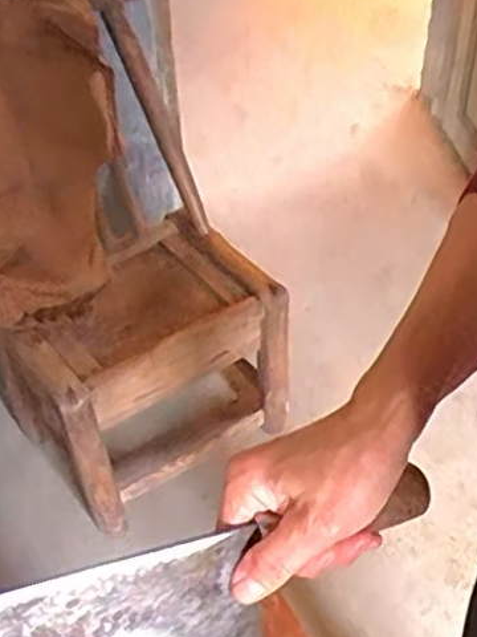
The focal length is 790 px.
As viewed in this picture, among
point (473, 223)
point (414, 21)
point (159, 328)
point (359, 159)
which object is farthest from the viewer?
point (414, 21)

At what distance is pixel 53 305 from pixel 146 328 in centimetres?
14.2

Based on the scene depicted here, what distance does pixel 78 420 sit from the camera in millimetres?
1069

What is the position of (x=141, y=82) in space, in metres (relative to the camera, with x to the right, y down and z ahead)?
(-0.150, -0.360, 1.263)

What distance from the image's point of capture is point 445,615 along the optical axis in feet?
3.723

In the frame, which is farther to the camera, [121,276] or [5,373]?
[5,373]

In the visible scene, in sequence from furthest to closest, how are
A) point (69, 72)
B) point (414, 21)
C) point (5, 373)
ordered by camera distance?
1. point (414, 21)
2. point (5, 373)
3. point (69, 72)

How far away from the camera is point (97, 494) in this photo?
1.169m

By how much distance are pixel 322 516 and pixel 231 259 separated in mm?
934

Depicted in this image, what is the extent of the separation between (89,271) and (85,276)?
1.1 centimetres

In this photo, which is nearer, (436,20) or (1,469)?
(1,469)

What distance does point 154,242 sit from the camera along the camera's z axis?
132.3 centimetres

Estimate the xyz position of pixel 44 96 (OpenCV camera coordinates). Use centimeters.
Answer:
(-30.3, -34.3, 127.4)

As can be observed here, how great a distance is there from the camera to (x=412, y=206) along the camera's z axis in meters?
1.843

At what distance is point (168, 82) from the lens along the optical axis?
148.9 cm

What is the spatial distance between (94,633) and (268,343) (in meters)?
0.911

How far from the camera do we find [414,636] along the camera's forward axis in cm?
111.0

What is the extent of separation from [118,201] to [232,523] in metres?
0.954

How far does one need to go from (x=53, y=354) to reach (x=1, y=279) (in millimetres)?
126

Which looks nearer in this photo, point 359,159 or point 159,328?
point 159,328

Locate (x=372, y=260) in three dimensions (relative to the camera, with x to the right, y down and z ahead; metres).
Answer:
(0.290, -0.122, 1.725)

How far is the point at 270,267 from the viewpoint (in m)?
1.726

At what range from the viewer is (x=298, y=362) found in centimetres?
152.6
